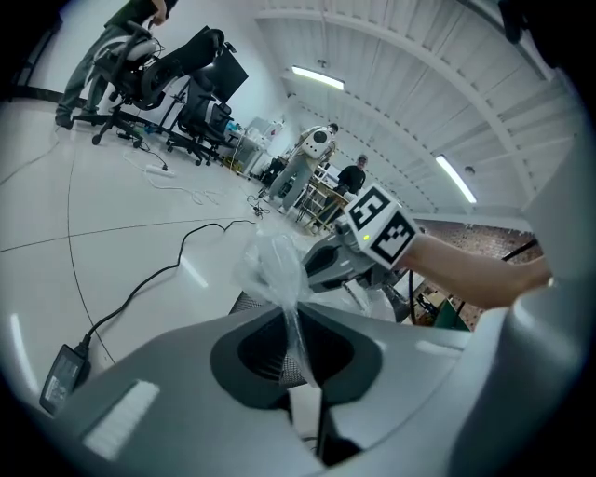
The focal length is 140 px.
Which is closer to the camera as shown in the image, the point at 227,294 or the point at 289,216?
the point at 227,294

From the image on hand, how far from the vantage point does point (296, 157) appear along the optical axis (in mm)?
1901

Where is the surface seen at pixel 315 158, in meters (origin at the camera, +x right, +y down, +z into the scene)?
(0.273, -1.097, 1.817)

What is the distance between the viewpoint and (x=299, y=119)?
4.216 metres

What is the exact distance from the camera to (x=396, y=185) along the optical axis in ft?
13.194

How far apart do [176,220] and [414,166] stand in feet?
14.646

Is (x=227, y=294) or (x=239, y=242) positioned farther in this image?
(x=239, y=242)

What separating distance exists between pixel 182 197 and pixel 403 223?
0.921 meters

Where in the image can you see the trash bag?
(271, 265)

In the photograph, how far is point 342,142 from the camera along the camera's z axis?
13.467 feet

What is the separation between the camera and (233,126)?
8.088 ft

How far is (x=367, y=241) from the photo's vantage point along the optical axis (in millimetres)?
147

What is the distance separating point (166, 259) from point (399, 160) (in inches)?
181.80

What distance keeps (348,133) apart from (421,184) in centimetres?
255.8

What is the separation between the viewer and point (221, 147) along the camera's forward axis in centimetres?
271.1

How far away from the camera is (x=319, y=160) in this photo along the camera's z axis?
6.119 feet

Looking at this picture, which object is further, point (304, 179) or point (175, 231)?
point (304, 179)

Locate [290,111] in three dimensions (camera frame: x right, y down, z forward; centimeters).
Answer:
(-18.2, -400.4, 359.6)
